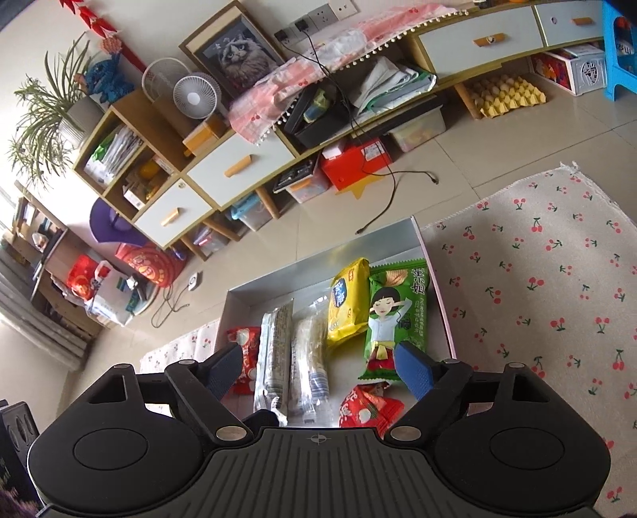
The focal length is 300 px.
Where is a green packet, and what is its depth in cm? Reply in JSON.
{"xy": [397, 285], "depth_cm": 24.9}
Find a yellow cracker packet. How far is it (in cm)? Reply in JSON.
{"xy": [348, 315], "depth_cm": 26.4}
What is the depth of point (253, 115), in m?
0.83
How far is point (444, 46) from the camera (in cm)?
64.1
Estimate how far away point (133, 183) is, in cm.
105.5
